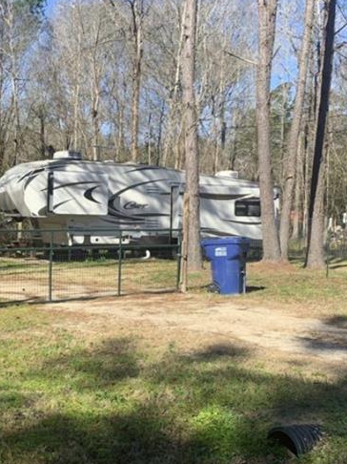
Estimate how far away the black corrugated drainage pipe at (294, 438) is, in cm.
425.0
